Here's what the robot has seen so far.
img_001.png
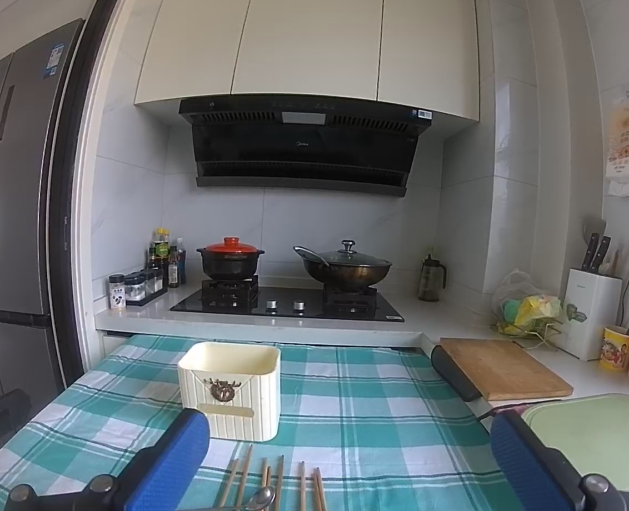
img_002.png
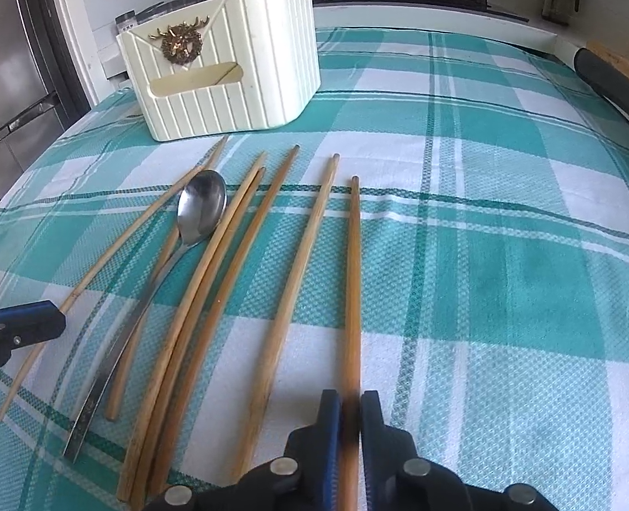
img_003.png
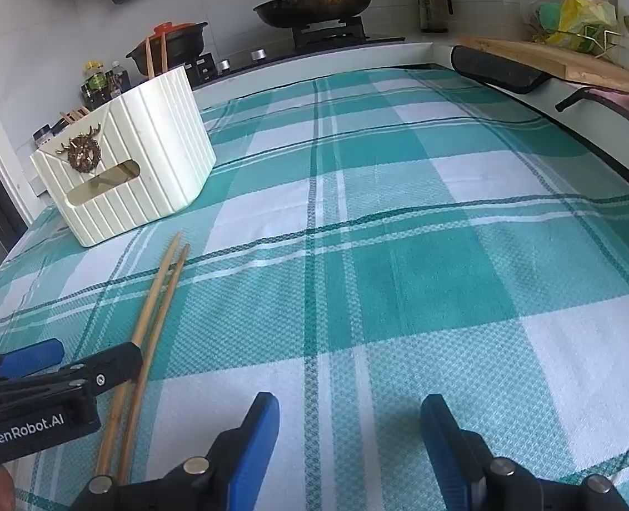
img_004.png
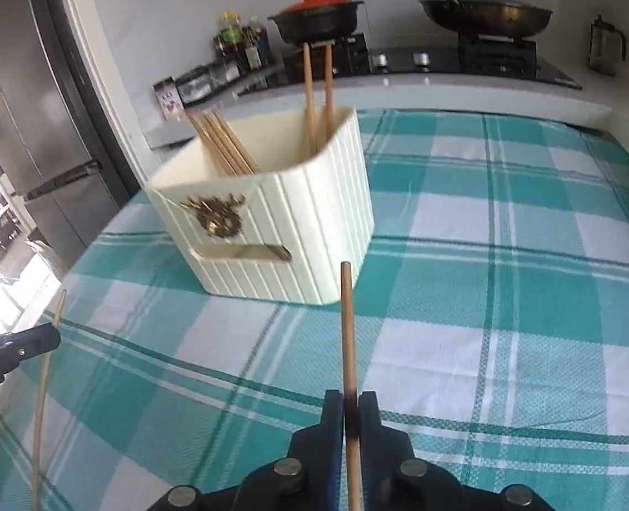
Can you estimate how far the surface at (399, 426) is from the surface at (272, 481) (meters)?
0.153

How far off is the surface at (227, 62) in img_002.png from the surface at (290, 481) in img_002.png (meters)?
0.274

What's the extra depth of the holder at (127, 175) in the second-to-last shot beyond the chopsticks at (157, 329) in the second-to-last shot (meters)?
0.087

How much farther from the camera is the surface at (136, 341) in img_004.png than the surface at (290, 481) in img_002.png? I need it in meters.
0.245

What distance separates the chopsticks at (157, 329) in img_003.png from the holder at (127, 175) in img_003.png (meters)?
0.164

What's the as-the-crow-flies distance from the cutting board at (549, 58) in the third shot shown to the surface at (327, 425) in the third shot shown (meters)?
0.414

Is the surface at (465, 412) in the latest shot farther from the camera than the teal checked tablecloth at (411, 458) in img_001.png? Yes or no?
no

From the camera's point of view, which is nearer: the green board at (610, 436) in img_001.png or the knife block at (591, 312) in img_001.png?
green board

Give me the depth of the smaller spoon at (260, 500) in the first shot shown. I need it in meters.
0.337

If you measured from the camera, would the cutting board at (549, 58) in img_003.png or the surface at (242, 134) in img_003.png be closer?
cutting board at (549, 58) in img_003.png

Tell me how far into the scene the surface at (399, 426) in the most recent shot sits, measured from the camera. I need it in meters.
0.190

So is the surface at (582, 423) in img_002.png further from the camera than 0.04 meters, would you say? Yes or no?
yes

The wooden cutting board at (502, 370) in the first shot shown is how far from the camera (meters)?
0.610

